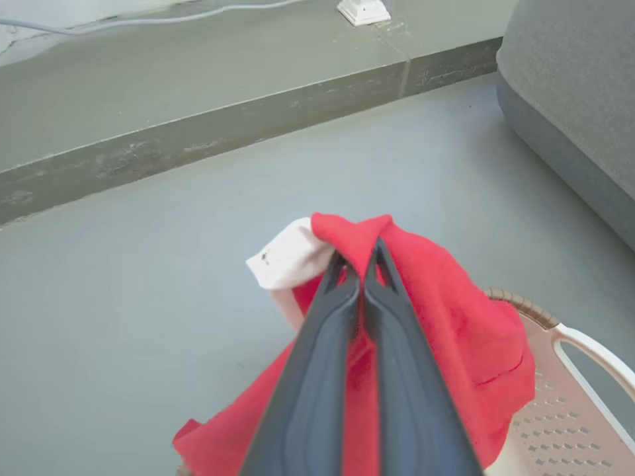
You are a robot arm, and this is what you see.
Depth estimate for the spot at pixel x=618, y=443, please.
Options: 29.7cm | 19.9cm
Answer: 19.9cm
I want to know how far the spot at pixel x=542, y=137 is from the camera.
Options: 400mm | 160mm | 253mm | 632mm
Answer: 400mm
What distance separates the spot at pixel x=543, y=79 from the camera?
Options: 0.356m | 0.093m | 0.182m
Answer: 0.356m
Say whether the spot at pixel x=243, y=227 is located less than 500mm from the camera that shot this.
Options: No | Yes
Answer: Yes
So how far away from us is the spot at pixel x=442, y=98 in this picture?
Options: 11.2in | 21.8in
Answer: 21.8in
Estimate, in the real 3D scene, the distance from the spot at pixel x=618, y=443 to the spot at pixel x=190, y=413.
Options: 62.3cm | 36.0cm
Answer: 36.0cm
